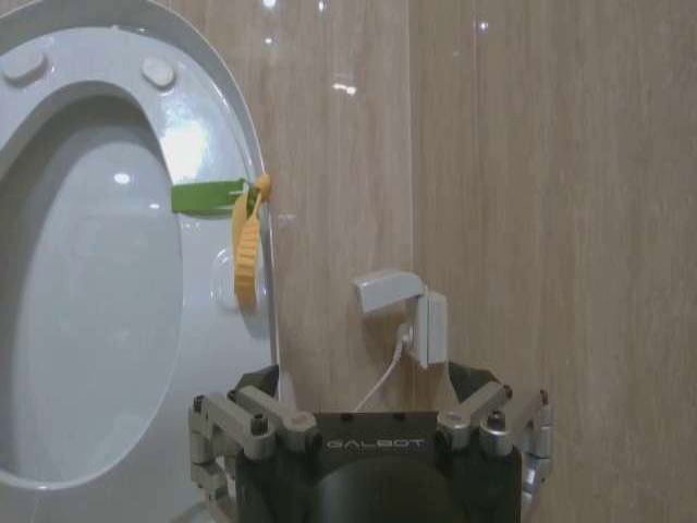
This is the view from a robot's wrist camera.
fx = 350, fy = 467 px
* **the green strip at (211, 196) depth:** 34 centimeters
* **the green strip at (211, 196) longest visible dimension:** 7 centimeters
